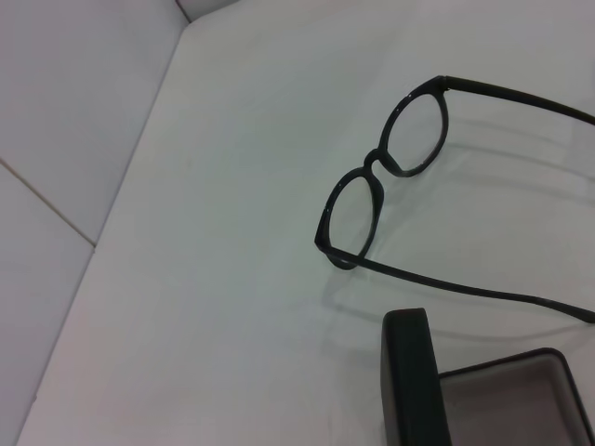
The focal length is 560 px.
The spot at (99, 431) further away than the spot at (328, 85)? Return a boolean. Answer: false
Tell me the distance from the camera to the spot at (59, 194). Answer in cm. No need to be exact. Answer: 48 cm
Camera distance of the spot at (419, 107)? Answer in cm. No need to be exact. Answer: 44 cm
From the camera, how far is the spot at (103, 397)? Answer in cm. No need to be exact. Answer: 39 cm
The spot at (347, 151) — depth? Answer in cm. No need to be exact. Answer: 44 cm
